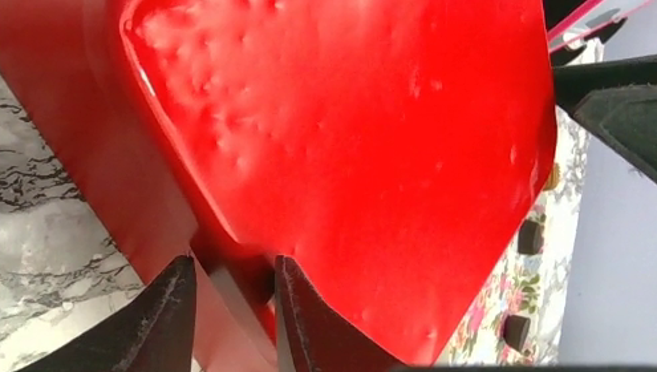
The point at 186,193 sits 4.9 in from the camera.
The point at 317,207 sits 6.2 in from the camera.
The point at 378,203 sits 7.0 in from the camera.
